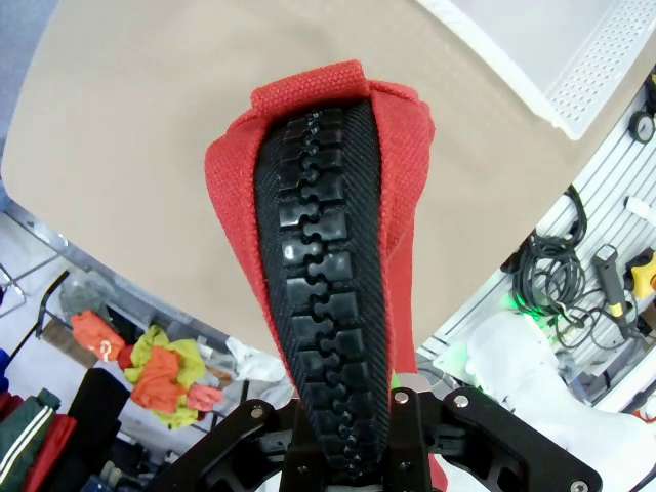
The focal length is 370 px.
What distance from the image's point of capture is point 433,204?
384 mm

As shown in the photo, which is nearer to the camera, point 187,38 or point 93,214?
point 187,38

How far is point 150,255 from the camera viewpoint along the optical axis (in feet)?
1.298

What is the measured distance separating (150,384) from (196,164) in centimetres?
131.7

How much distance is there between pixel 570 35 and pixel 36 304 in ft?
7.273

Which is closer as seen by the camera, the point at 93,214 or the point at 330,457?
the point at 330,457

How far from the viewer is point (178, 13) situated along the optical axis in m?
0.278

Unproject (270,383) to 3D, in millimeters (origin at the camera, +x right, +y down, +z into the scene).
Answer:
(-286, 630, 1693)

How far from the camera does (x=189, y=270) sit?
0.406m

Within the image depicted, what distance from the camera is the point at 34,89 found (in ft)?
0.953

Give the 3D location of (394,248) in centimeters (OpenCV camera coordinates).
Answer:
(1.6, -0.1, 9.0)

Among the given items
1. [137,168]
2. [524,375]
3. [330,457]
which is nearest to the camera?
[330,457]

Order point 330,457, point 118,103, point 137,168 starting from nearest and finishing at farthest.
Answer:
point 330,457 < point 118,103 < point 137,168

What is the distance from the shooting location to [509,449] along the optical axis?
7.8 cm

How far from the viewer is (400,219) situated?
88 mm

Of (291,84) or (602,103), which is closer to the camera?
(291,84)

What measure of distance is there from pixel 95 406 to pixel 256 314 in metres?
1.197

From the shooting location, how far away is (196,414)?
4.953 ft

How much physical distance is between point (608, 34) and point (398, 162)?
40.2 centimetres

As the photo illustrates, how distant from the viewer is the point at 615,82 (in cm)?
24.5

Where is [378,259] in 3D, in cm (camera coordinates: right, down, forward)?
(1.0, 0.2, 7.5)

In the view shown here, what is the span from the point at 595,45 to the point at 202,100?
0.418 metres

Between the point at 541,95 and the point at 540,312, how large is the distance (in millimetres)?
437
